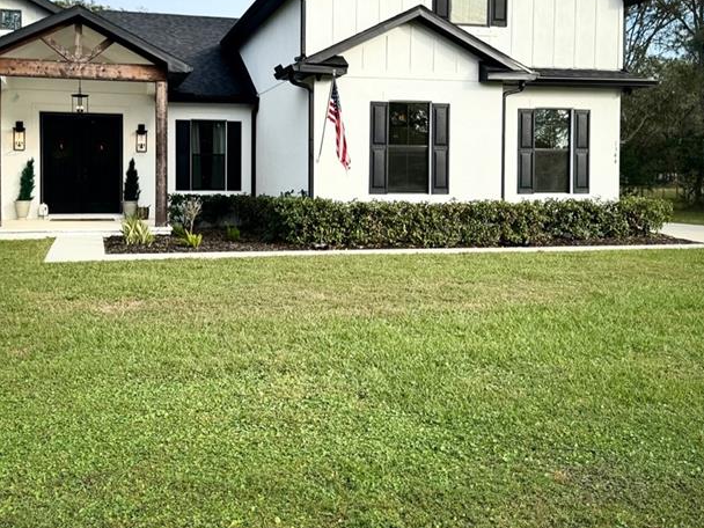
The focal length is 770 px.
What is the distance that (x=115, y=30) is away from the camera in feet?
45.5

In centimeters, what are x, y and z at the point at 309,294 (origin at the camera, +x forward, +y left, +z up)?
(881, 49, -34)

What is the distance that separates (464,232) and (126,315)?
7.95m

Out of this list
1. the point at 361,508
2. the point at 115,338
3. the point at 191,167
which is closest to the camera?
the point at 361,508

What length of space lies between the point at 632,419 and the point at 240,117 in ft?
46.7

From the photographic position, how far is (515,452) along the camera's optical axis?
4.32 metres

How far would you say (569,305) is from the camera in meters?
8.42

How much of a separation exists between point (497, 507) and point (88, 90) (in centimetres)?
1539

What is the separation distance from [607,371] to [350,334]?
7.08ft

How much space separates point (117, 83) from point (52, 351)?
1204 cm

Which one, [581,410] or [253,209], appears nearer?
[581,410]

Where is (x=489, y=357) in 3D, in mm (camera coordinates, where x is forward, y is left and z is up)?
(6223, -1076, -723)

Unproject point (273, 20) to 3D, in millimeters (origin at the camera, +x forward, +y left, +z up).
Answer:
(16473, 1725, 5377)

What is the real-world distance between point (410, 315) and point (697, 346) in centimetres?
256

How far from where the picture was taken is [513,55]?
16.2m

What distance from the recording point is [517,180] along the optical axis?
16.2 meters

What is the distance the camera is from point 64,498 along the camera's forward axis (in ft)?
11.8

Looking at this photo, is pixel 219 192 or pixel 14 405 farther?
pixel 219 192

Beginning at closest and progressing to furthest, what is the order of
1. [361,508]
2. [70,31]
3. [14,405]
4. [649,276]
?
1. [361,508]
2. [14,405]
3. [649,276]
4. [70,31]

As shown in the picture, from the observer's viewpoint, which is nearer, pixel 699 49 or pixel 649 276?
pixel 649 276

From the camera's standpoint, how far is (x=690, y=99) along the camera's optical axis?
1164 inches

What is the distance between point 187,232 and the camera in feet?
46.5

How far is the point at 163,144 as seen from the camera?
14.5m
